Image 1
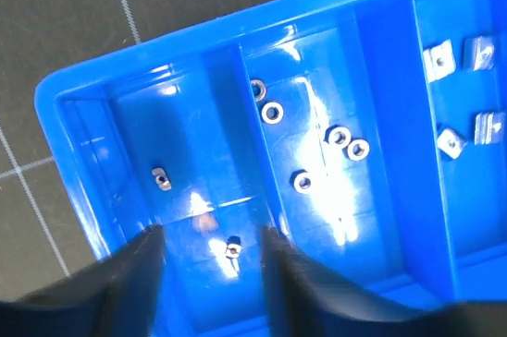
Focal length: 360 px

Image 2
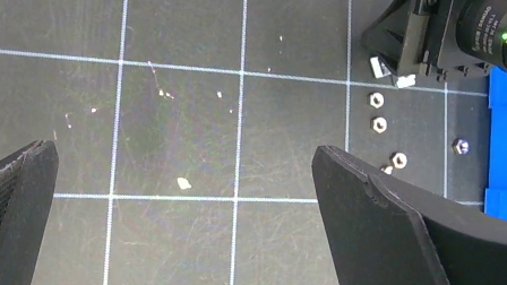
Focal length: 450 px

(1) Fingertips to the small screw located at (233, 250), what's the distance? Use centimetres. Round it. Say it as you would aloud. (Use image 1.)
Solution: eleven centimetres
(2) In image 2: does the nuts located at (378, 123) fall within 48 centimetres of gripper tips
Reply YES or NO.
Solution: YES
